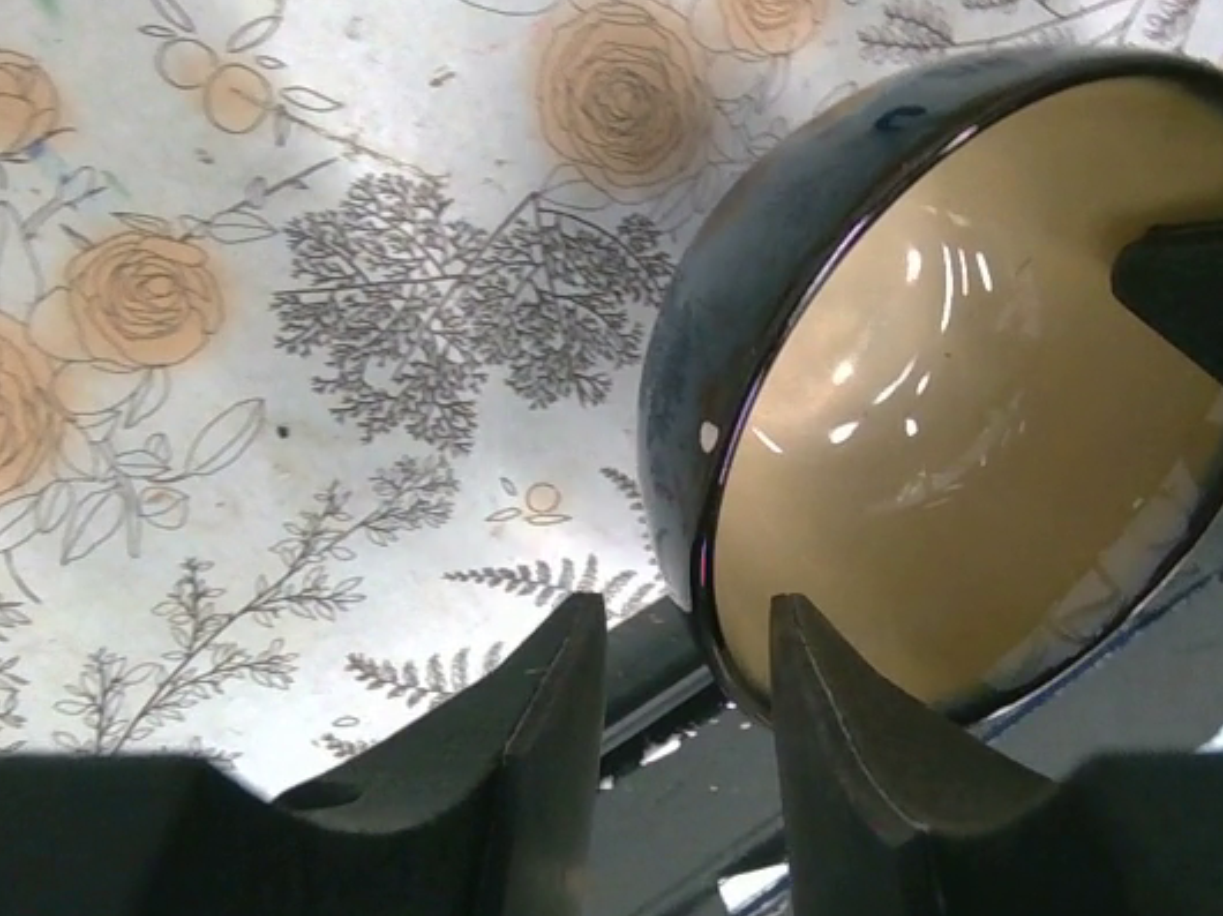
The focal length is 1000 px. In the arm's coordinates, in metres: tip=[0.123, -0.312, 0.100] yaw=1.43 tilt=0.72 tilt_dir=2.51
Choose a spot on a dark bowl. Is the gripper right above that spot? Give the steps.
Dark bowl: pixel (942, 455)
Where the gripper would land: (691, 601)
Offset right in the image ≈ 0.066 m
Offset up in the image ≈ 0.009 m
Image right, in the arm's axes = (cos(yaw), sin(yaw)) = (cos(1.43), sin(1.43)) = (0.140, 0.990)
Image up, in the arm's axes = (-sin(yaw), cos(yaw)) = (-0.990, 0.140)
Move = offset right × image right + offset up × image up = 0.066 × (0.140, 0.990) + 0.009 × (-0.990, 0.140) = (0.000, 0.067) m
Goal = tip + move = (0.123, -0.312) + (0.000, 0.067) = (0.123, -0.245) m
Distance to move = √(0.000² + 0.067²) = 0.067 m
Lined up (within 0.02 m)? 0.067 ≥ 0.02, so no
